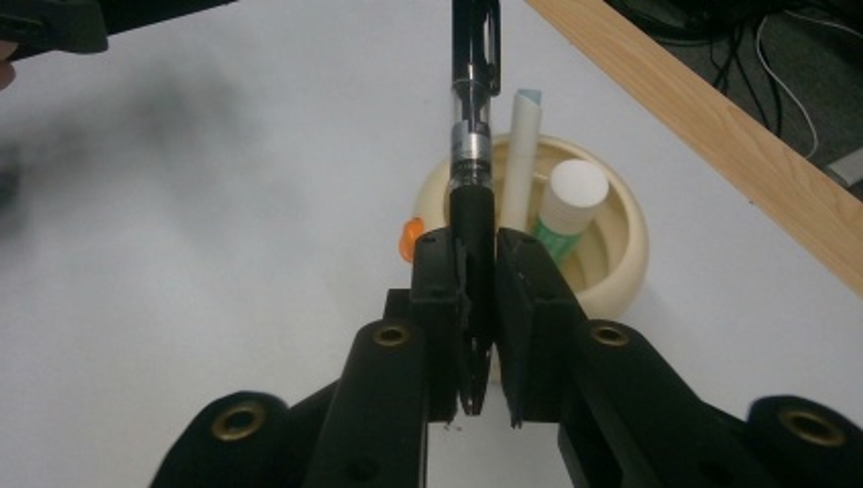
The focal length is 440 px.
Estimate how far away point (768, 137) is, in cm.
36.9
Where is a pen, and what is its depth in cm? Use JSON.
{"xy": [465, 188], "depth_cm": 11.7}
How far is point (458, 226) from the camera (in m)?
0.11
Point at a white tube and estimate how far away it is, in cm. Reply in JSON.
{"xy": [526, 102], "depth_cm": 18.6}
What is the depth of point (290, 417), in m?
0.06
